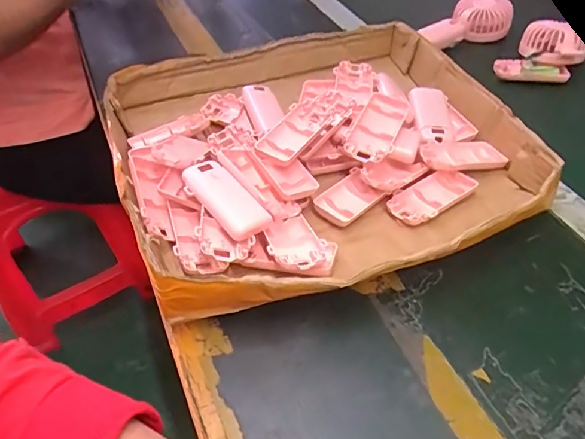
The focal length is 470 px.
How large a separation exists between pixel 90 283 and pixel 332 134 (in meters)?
0.807

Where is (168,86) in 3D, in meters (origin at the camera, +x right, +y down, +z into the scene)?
(-0.152, -0.164, 0.572)

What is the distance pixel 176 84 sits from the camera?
576 mm

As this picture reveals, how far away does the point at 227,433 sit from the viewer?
0.345 m

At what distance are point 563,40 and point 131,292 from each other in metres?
1.008

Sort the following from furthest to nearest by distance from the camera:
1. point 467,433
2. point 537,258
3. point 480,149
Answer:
point 480,149 → point 537,258 → point 467,433

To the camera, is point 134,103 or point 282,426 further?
point 134,103

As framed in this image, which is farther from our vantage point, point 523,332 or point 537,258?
point 537,258

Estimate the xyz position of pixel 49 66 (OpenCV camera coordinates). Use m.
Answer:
(-0.366, -0.231, 0.702)

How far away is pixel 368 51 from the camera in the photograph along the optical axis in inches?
25.04

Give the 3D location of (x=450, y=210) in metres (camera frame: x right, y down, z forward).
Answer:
(0.159, -0.009, 0.468)

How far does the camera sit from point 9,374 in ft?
0.875

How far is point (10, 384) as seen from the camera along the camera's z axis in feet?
0.856

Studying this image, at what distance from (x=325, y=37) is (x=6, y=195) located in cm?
68.4

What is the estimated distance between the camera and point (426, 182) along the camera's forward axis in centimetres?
49.0

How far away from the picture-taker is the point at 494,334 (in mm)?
397

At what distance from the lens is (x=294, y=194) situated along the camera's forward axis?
0.453 meters

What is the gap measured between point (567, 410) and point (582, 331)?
0.075 metres

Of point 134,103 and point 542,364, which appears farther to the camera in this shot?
point 134,103

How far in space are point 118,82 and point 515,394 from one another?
0.504 metres

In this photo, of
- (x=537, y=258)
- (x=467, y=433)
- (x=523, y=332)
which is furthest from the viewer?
(x=537, y=258)

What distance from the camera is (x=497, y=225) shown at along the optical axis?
1.339 feet

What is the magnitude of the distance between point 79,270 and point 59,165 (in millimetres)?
593
